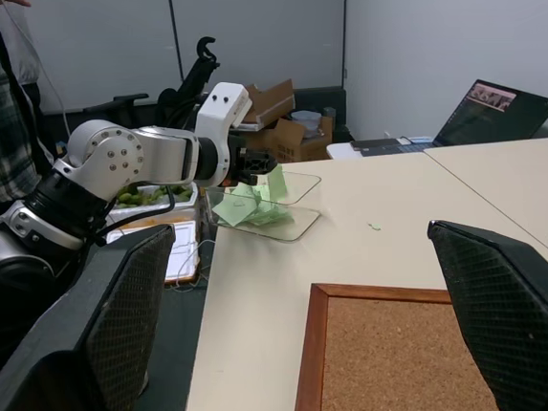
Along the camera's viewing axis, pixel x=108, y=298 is 65 millimeters out.
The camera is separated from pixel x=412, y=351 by 298 millimeters.
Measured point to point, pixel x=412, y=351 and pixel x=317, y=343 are 74 millimeters apart.
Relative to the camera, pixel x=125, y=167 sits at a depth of 324 millimeters.
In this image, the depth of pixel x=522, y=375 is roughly 68 millimeters.
